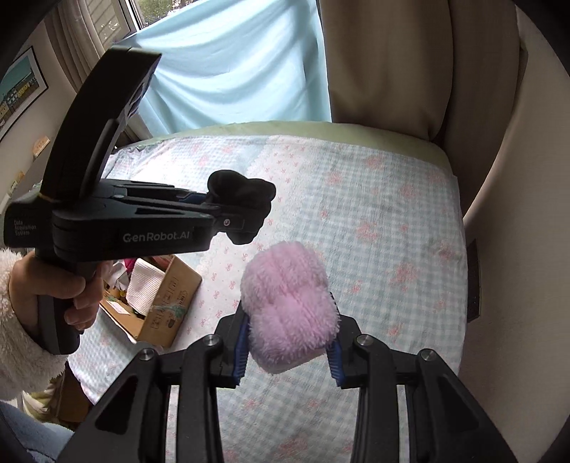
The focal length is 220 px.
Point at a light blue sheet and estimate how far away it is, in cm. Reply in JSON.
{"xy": [236, 60], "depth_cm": 67.2}
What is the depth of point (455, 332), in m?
0.253
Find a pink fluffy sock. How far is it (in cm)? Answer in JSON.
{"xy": [288, 302], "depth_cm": 9.7}
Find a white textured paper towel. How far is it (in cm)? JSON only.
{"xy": [147, 277], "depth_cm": 37.1}
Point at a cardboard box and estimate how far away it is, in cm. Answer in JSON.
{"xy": [159, 327], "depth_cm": 32.5}
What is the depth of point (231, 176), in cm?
15.2
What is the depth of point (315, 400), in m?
0.266
